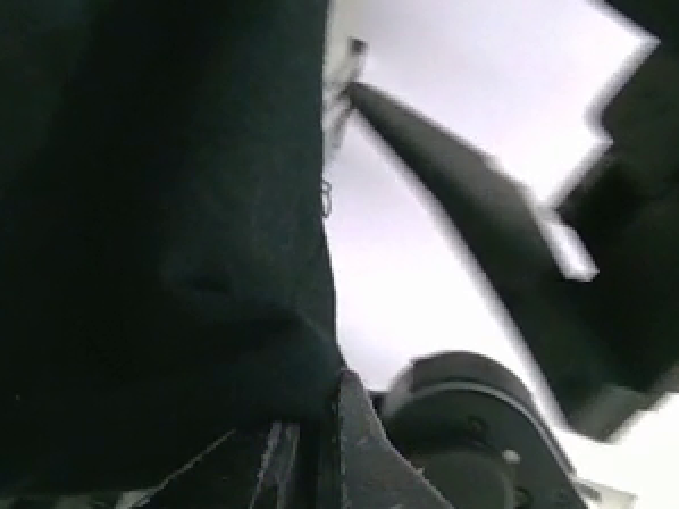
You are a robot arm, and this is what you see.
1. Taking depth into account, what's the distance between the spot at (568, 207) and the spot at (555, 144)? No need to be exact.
Approximately 27 cm
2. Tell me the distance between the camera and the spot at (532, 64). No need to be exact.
Approximately 52 cm
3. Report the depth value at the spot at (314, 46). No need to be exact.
Approximately 19 cm
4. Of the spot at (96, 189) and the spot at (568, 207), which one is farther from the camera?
The spot at (568, 207)
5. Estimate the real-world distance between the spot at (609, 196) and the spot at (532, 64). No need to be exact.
Approximately 26 cm
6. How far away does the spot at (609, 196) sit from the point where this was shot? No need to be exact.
Approximately 28 cm
